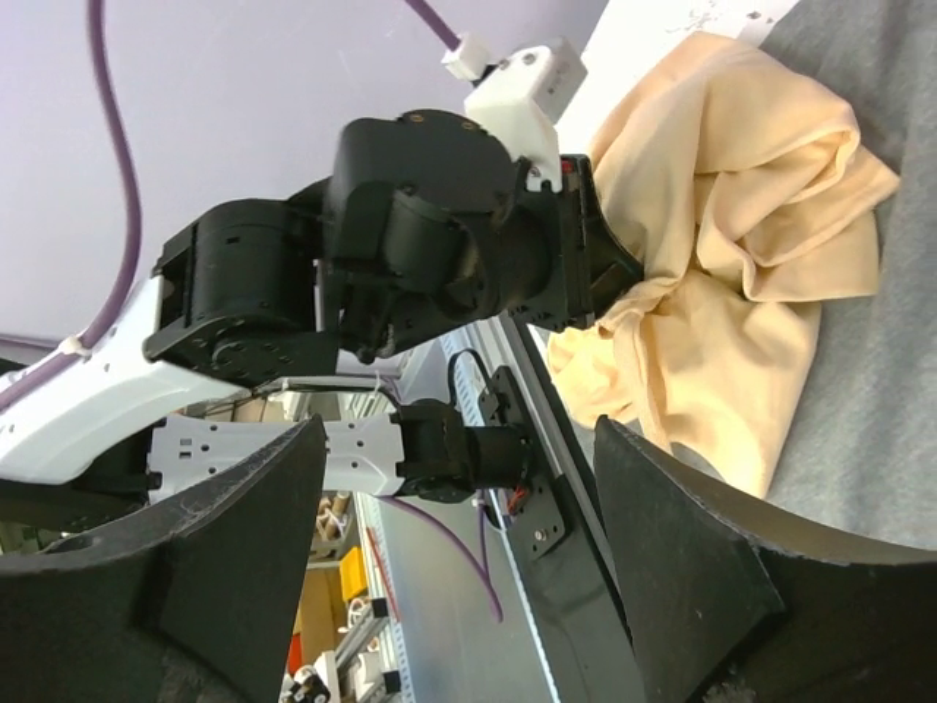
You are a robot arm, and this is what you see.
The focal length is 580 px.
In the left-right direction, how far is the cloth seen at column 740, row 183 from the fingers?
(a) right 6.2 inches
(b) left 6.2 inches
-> a
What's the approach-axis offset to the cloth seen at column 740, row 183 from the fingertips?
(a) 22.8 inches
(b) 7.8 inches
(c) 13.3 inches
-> b
